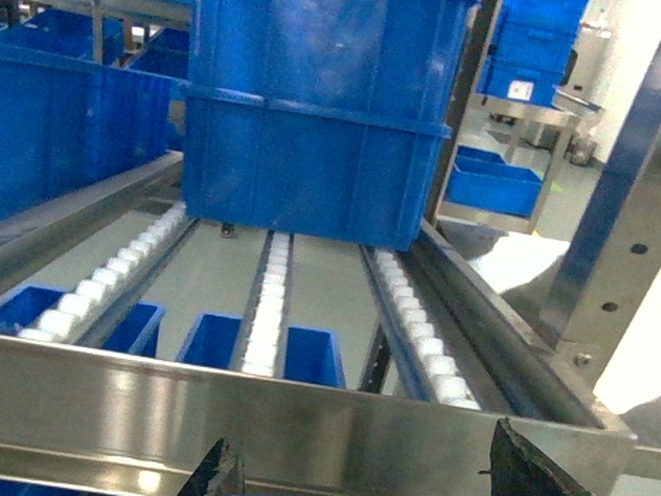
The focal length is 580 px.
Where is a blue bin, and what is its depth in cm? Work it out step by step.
Location: (323, 118)
Edge pixels: (189, 80), (442, 118)
Apparent size = sqrt((442 - 189)^2 + (118 - 80)^2) = 256 px
Real size ≈ 31.5 cm
Distance from the camera = focal length * real size / apparent size = 580 * 31.5 / 256 = 71.4 cm
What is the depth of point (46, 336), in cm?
38.6
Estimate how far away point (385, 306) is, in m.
0.63
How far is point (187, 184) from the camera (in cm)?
75.2
